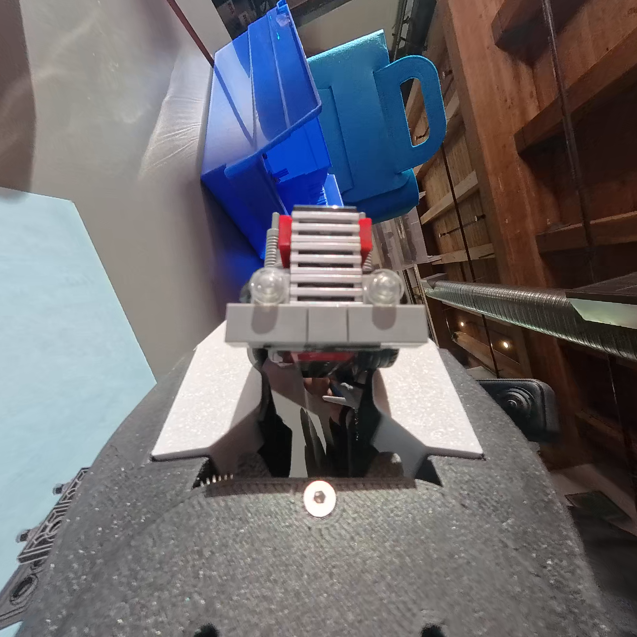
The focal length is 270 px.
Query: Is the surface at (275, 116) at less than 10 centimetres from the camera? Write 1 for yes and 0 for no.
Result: 0
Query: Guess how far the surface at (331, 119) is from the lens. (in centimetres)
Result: around 52 centimetres
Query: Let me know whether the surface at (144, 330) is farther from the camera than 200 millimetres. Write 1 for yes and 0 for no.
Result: 0
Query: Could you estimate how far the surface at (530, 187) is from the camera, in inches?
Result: around 131 inches
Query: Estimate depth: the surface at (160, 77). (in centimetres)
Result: around 19 centimetres
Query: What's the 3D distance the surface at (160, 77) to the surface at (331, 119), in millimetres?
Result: around 415 millimetres
